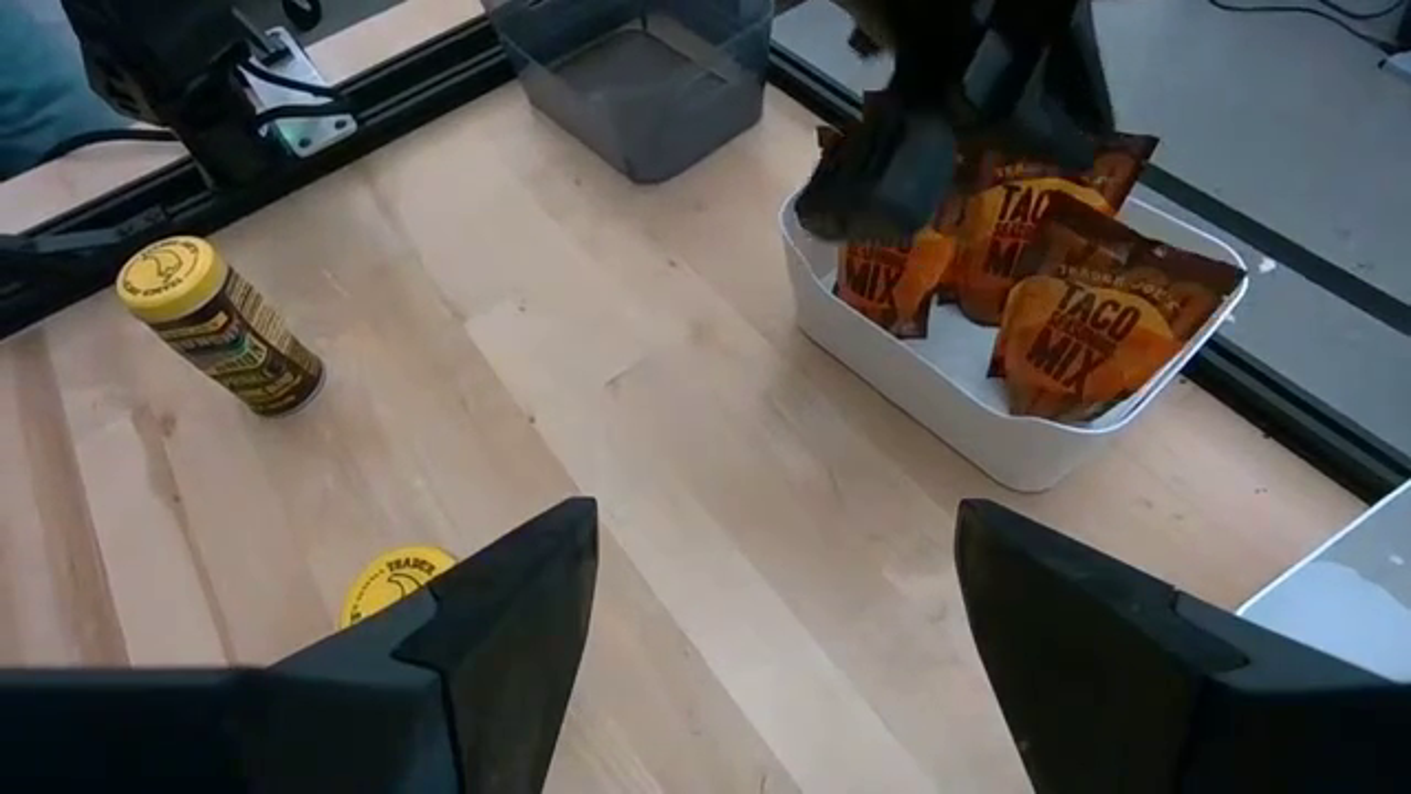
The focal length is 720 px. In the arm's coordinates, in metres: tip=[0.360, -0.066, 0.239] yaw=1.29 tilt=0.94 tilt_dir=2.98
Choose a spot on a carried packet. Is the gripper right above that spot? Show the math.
Carried packet: pixel (1118, 296)
Where the gripper would land: (822, 740)
Gap right in the picture ≈ 0.143 m
Gap up in the picture ≈ 0.162 m
Picture right, in the arm's axes = (cos(yaw), sin(yaw)) = (cos(1.29), sin(1.29)) = (0.277, 0.961)
Picture up, in the arm's axes = (-sin(yaw), cos(yaw)) = (-0.961, 0.277)
Move = gap right · picture right + gap up · picture up = 0.143 · (0.277, 0.961) + 0.162 · (-0.961, 0.277) = (-0.116, 0.182) m
New position = tip + move = (0.360, -0.066) + (-0.116, 0.182) = (0.244, 0.116) m
Distance to move = √((-0.116)² + 0.182²) = 0.216 m
Lined up (within 0.02 m)? 0.216 ≥ 0.02, so no
